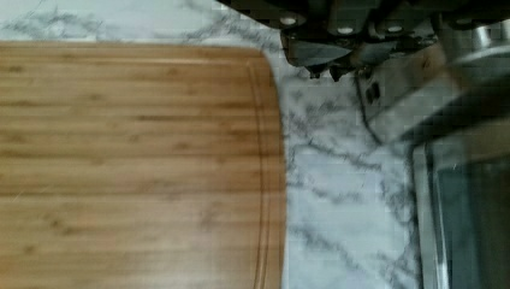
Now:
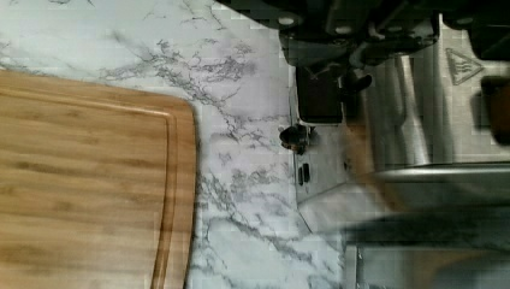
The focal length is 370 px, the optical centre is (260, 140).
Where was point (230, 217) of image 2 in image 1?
[309, 142]
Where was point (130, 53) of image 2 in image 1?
[203, 17]
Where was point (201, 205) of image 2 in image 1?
[285, 135]
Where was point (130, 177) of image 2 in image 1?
[227, 117]
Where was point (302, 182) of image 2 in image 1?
[372, 100]
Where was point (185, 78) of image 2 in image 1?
[253, 32]
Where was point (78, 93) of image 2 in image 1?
[172, 54]
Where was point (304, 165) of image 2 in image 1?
[373, 85]
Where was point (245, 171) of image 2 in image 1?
[316, 104]
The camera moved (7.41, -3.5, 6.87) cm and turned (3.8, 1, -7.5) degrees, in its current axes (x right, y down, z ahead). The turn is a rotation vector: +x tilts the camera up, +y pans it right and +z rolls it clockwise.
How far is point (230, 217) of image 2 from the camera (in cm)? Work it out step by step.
Same point in image 1: (309, 142)
Lens distortion: small
Without the rotation = (309, 142) rotated by (-3.8, -1, 7.5) degrees = (300, 172)
Disparity in x = 300 - 230 = 70 px
Pixels from centre = 300 - 260 = 40 px
Depth = (focal length × move right - pixels from centre × move ahead) / disparity = (370 × 7.41 - 40 × 6.87) / 70 = (2741.7 - 274.8) / 70 = 2466.9 / 70 = 35.2 cm
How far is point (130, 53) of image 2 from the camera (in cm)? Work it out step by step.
Same point in image 1: (203, 17)
Lens distortion: small
Without the rotation = (203, 17) rotated by (-3.8, -1, 7.5) degrees = (212, 37)
Disparity in x = 212 - 130 = 82 px
Pixels from centre = 212 - 260 = -48 px
Depth = (focal length × move right - pixels from centre × move ahead) / disparity = (370 × 7.41 - (-48) × 6.87) / 82 = (2741.7 - (-329.76)) / 82 = 3071.46 / 82 = 37.5 cm
